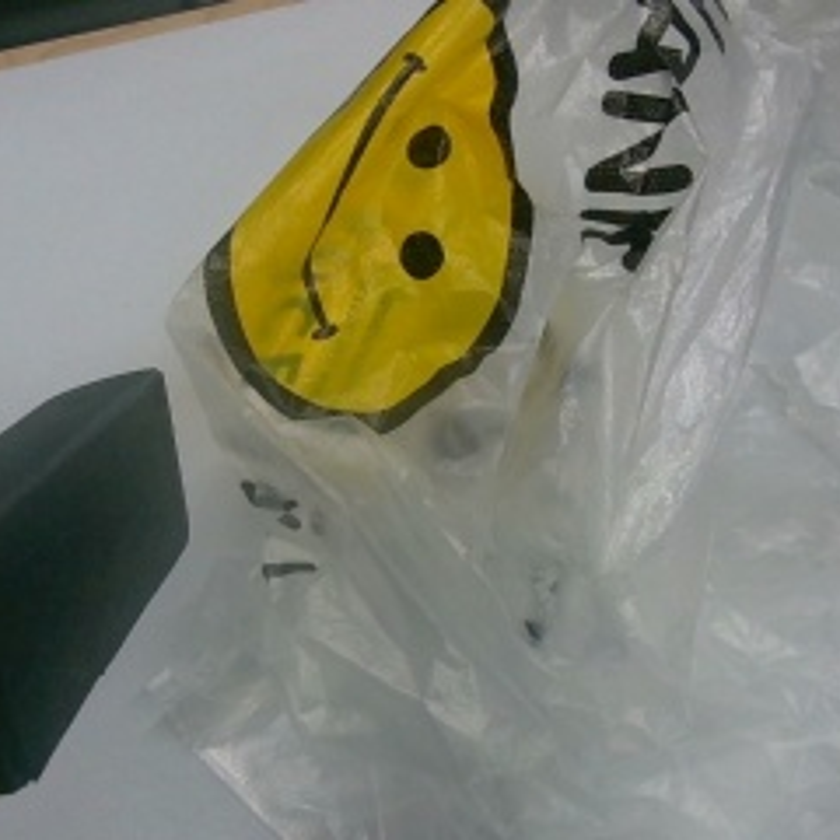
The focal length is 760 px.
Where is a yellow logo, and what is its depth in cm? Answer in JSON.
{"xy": [369, 260], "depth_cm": 19.4}
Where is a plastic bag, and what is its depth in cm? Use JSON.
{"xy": [572, 621], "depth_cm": 15.2}
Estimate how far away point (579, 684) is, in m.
0.149
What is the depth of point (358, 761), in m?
0.139
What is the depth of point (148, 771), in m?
0.158
